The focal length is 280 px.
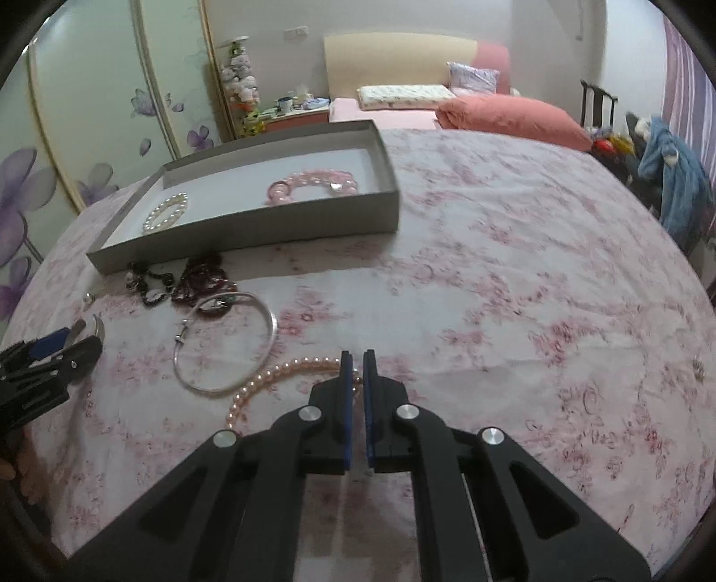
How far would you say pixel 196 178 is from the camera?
0.320 metres

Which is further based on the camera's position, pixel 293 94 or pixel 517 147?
pixel 293 94

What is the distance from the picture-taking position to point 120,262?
19.6 centimetres

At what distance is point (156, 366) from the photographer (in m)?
0.139

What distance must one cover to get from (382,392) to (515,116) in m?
1.252

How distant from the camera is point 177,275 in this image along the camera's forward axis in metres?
0.192

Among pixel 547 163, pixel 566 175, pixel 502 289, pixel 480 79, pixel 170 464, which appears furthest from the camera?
pixel 480 79

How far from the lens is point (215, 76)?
1.407 metres

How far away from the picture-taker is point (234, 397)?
4.96 inches

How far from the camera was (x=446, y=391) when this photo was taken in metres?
0.121

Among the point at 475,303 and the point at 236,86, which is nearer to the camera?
the point at 475,303

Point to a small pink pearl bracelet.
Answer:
[269,374]

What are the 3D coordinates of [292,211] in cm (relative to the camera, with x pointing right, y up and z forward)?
(-4.3, 5.5, 17.7)

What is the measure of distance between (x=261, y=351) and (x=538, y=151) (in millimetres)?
454

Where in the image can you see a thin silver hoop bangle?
(228, 340)

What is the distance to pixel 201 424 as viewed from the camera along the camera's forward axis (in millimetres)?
116

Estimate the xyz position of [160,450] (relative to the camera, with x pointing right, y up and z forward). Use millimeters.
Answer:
(-109, -88, 104)

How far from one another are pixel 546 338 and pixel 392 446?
11.9 centimetres

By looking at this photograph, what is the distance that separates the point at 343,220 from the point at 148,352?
0.167 meters
